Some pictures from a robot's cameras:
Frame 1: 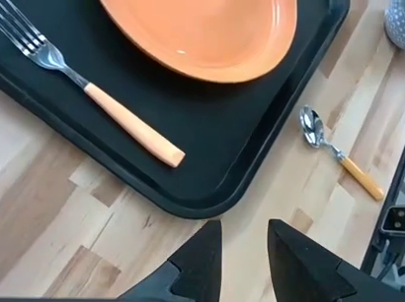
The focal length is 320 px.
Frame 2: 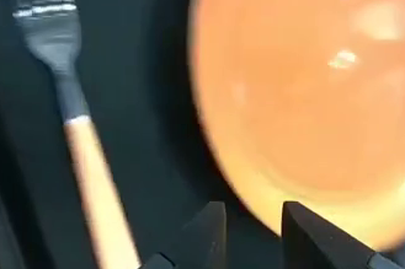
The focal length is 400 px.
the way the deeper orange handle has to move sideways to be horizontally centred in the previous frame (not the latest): left.
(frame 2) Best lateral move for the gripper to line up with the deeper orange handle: left.
